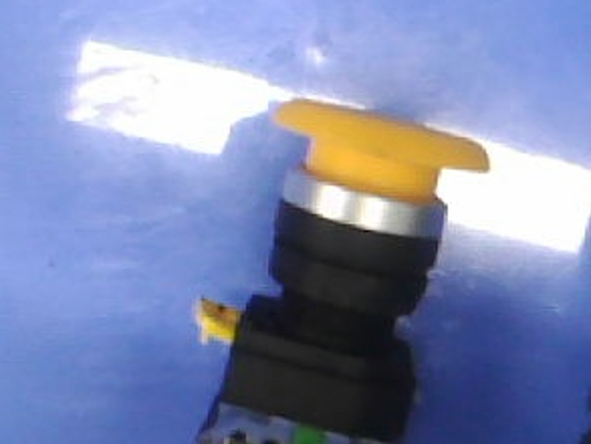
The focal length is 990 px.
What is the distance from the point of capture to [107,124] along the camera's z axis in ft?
0.64

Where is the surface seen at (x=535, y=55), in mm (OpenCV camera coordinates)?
(45, -31, 190)

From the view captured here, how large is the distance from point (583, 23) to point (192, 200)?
0.08 meters

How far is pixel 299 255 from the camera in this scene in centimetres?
16.9

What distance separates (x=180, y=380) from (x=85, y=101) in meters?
0.06

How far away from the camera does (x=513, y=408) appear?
195 millimetres

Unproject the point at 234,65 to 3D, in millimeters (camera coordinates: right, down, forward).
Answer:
(-12, -31, 194)

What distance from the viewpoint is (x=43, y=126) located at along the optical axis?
19.6 centimetres

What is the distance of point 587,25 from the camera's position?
0.19m

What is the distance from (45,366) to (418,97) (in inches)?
3.63

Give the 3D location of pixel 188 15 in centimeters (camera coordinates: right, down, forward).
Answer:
(-2.1, -4.0, 19.4)

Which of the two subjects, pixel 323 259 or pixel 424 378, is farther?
pixel 424 378

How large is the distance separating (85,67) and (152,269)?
4.2 cm

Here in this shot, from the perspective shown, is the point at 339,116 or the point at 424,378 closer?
the point at 339,116

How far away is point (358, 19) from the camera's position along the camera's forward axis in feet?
0.63

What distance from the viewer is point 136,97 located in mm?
195

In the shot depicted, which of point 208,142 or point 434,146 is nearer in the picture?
point 434,146

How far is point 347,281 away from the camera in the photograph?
16.8 cm

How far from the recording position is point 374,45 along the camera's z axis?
0.19m

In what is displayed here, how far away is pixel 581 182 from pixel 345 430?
6.6 centimetres

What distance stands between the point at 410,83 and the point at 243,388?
0.221 feet
